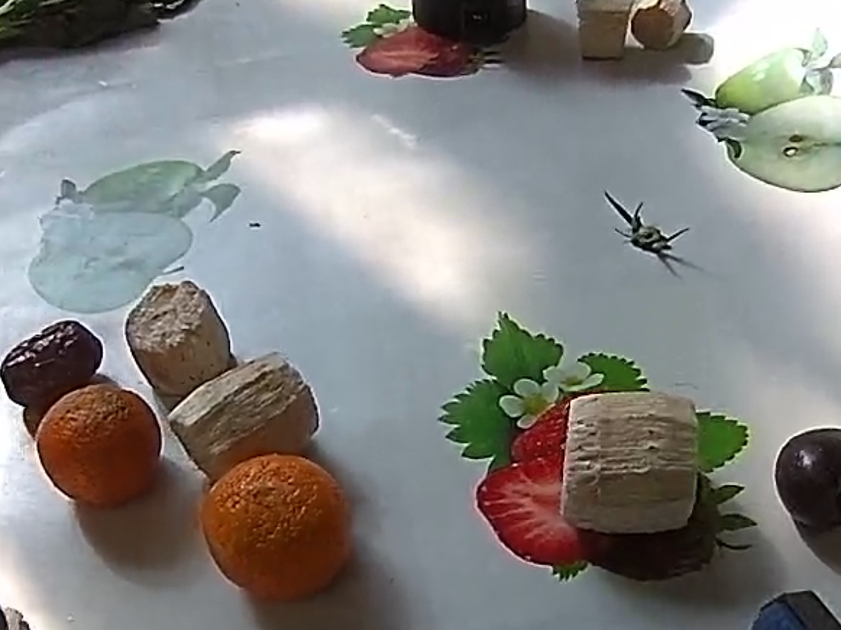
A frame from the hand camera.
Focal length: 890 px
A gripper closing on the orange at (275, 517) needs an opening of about 3.3 cm.
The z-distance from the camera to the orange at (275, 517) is 18.9 cm.
